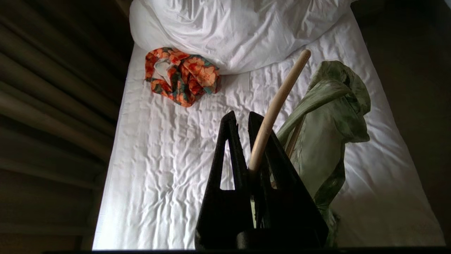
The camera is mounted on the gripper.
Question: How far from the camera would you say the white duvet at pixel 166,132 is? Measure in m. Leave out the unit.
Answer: 1.019

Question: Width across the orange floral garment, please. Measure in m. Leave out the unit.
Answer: 0.224

